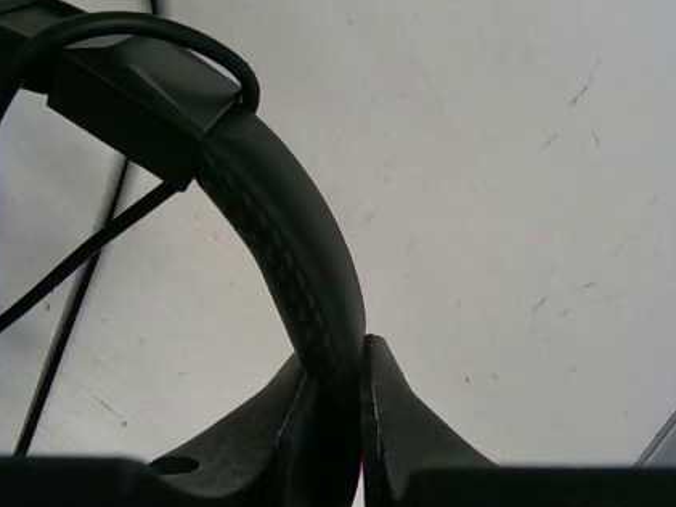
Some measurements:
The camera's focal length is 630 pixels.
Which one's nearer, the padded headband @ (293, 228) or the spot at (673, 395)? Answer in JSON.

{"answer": "padded headband @ (293, 228)"}

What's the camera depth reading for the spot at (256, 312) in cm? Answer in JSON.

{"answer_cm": 32.0}

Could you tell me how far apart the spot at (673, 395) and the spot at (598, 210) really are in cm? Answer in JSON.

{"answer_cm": 19.1}

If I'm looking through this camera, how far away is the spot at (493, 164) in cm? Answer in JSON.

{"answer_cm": 36.5}

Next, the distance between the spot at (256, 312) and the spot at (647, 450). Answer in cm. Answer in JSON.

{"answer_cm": 36.8}

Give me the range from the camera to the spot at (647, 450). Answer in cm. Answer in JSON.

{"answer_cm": 49.5}

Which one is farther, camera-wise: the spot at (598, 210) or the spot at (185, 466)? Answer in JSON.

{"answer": "spot at (598, 210)"}

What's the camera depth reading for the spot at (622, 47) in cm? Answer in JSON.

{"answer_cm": 39.0}

